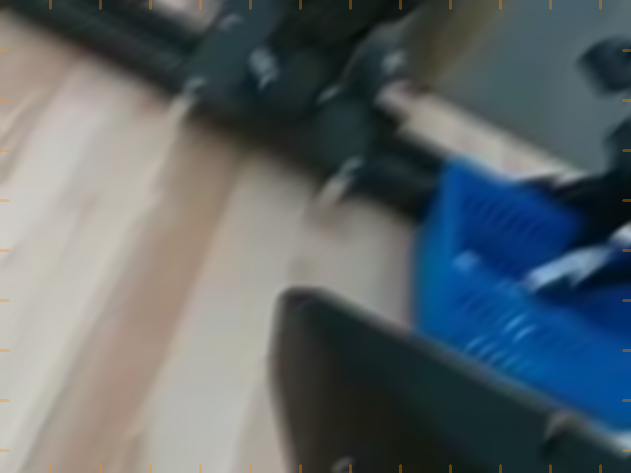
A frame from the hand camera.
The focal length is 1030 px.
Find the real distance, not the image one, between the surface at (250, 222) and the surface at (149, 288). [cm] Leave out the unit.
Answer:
10.4
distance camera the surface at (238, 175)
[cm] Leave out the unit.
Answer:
62.9
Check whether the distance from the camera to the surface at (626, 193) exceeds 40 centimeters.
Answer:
Yes
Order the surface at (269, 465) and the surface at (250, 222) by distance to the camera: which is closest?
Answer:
surface at (269, 465)
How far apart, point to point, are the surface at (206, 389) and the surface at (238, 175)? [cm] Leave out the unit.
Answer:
18.3
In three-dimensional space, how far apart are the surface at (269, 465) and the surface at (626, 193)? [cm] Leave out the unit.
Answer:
29.0
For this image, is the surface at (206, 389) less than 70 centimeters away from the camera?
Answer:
Yes
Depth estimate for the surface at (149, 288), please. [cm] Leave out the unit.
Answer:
51.1
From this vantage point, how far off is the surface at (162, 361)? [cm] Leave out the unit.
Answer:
47.9
